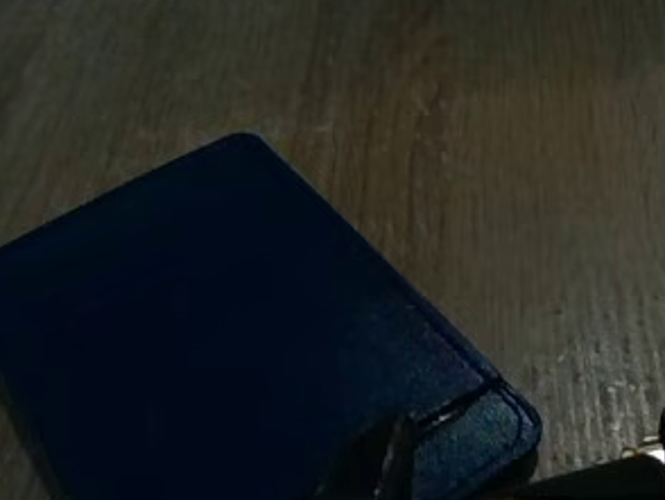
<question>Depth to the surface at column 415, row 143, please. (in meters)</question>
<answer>about 0.225 m</answer>
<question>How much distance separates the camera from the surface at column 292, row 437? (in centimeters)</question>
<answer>about 16.2 cm</answer>
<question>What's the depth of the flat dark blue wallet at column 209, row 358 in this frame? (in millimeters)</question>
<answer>about 179 mm</answer>
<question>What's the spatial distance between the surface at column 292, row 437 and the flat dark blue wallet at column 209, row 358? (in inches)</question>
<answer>about 1.0 in</answer>
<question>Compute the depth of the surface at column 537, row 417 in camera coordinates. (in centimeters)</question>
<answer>about 15.7 cm</answer>
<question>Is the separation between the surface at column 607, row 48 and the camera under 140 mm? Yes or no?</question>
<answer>no</answer>
